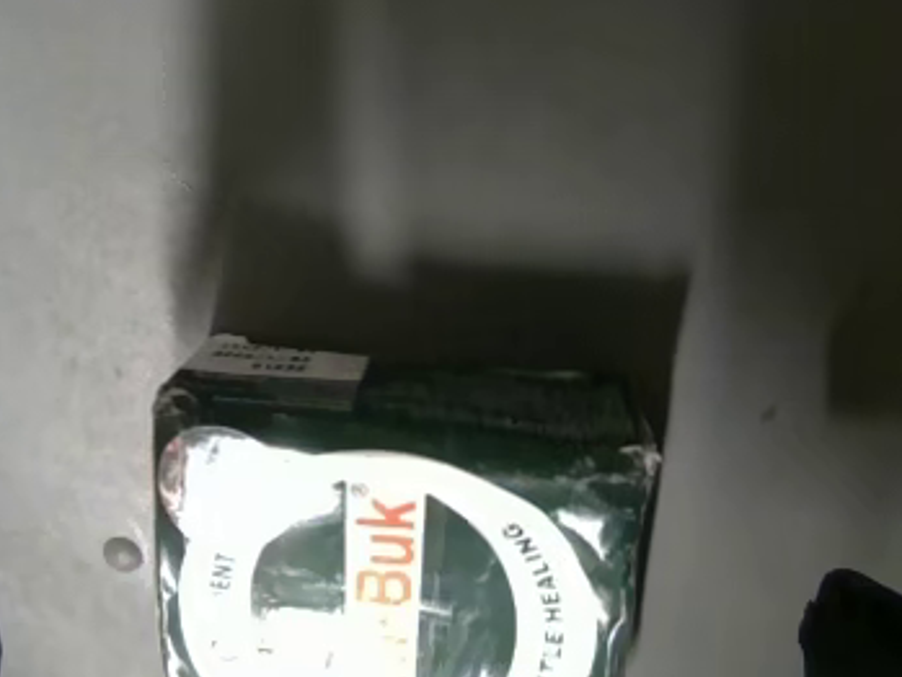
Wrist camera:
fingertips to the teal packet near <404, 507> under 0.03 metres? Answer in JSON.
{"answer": true}
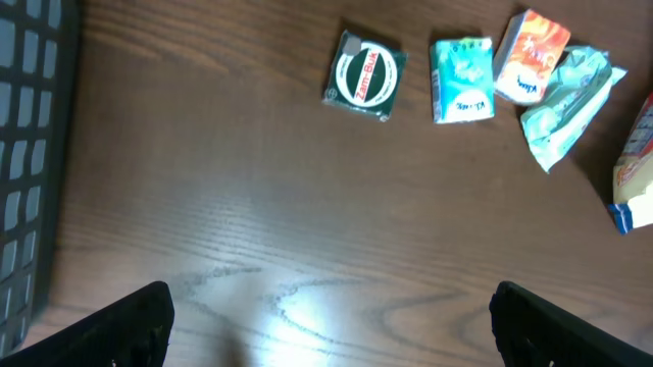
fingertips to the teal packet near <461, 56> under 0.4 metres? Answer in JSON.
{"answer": true}
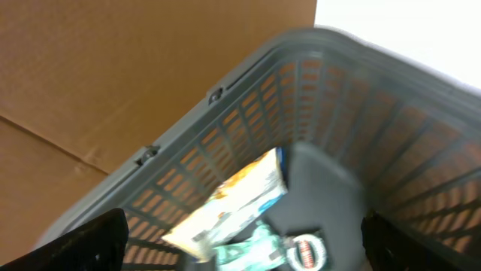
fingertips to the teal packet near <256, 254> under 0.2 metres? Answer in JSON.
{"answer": false}
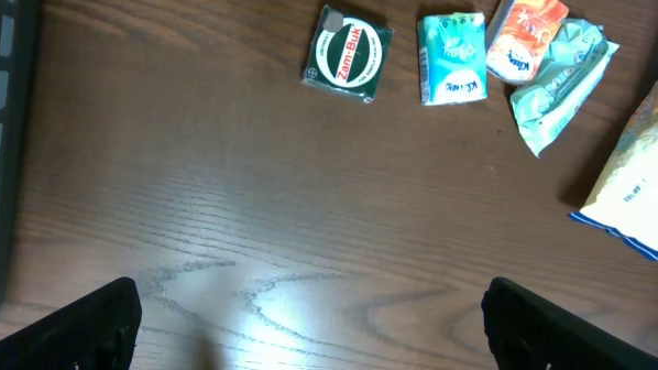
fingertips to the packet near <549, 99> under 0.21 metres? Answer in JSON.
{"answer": false}
